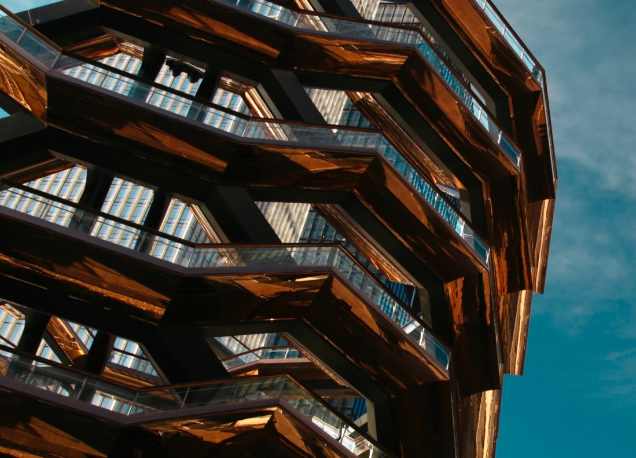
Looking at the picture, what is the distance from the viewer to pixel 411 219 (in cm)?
4103

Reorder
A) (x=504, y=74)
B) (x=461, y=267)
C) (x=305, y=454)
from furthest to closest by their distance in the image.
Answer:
(x=504, y=74), (x=461, y=267), (x=305, y=454)

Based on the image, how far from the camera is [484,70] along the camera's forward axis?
49.4m

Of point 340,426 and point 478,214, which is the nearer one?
point 340,426

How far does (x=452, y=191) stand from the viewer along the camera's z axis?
176ft

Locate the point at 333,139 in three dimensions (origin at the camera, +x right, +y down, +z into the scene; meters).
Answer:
(0.61, -3.37, 40.00)

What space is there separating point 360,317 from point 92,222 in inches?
387

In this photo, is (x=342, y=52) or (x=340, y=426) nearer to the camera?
(x=340, y=426)

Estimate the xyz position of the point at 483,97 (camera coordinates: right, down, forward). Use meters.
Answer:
(8.04, -6.38, 50.77)

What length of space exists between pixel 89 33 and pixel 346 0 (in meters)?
11.3

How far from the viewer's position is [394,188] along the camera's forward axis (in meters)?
40.3

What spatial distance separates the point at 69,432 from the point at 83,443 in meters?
0.57

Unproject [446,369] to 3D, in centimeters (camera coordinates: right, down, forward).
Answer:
(479, 524, 3897)

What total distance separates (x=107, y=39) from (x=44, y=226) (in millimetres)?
14013

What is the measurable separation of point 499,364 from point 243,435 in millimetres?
14285

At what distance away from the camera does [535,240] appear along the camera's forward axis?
5277 cm

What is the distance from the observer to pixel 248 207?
41292 mm

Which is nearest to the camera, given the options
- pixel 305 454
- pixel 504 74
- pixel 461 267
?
pixel 305 454

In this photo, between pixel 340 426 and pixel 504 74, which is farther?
pixel 504 74

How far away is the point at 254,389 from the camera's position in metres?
35.0

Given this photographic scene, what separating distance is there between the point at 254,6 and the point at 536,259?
19717mm

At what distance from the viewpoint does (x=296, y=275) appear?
36.4 meters

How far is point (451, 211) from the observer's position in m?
42.5
